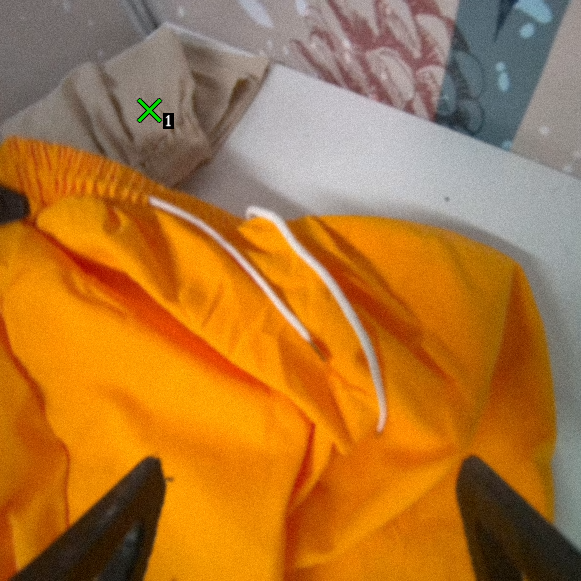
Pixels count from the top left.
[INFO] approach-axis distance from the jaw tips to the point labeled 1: 344 millimeters.
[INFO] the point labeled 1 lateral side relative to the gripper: Left.
